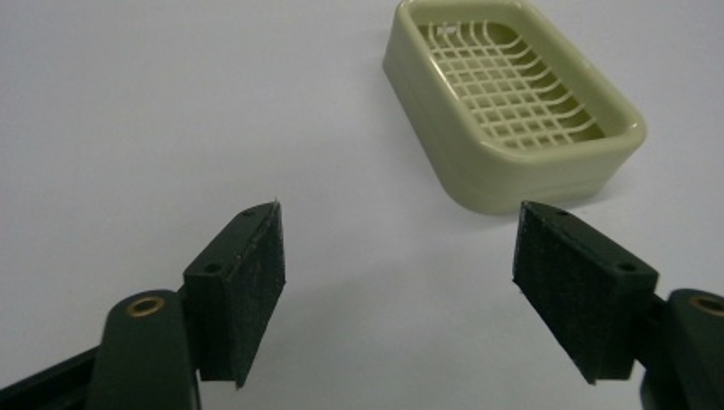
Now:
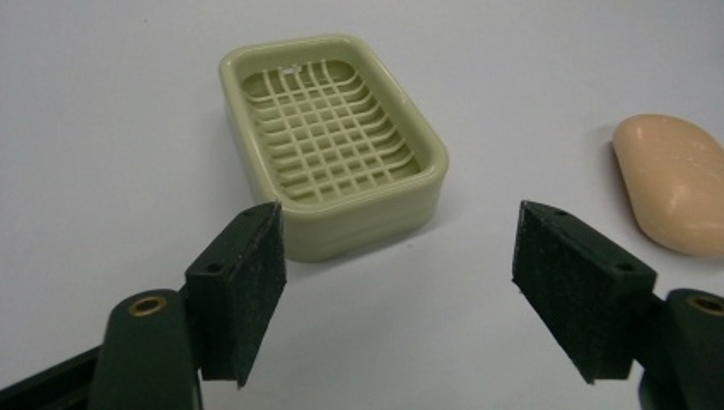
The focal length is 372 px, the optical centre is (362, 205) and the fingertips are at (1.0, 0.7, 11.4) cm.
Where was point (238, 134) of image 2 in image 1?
[418, 78]
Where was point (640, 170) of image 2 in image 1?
out of view
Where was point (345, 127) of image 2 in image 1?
[516, 87]
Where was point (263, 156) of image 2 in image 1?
[460, 101]
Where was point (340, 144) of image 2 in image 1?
[514, 103]
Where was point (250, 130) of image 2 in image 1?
[442, 74]
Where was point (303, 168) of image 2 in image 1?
[481, 121]
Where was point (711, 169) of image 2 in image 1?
out of view
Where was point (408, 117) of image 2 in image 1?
[592, 82]
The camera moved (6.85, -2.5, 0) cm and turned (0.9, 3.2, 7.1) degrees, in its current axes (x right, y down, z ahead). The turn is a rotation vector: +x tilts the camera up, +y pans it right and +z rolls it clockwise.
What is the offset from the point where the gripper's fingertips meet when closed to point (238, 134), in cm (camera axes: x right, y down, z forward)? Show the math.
Match in image 1: (418, 78)
Lens distortion: small
Without the rotation = (418, 78) rotated by (-0.9, -3.2, -7.1) degrees = (381, 81)
Disparity in x = 381 - 238 = 143 px
Pixels from centre = 381 - 362 = 19 px
Depth = (focal length · move right - pixels from centre · move ahead) / disparity = (372 · 6.85 - 19 · 0) / 143 = (2548.2 - 0) / 143 = 2548.2 / 143 = 17.8 cm
Right of the camera = (x - centre x) · depth / focal length = (238 - 362) · 17.8 / 372 = -5.9 cm
Down from the camera = (y - centre y) · depth / focal length = (134 - 205) · 17.8 / 372 = -3.4 cm
Offset = (right, down, depth) - fingertips = (-5.9, -3.4, 17.8) - (1.0, 0.7, 11.4) = (-6.9, -4.1, 6.4) cm
If I closed now, would that point be between the fingertips? no
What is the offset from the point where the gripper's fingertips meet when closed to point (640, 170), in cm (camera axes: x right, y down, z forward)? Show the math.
Match in image 1: out of view, so can't triangulate
Depth ≈ 18.9 cm
Right of the camera ≈ 14.3 cm
Down from the camera ≈ -1.8 cm
Offset = (right, down, depth) - fingertips = (14.3, -1.8, 18.9) - (1.0, 0.7, 11.4) = (13.3, -2.5, 7.5) cm
If I closed now, would that point be between the fingertips? no
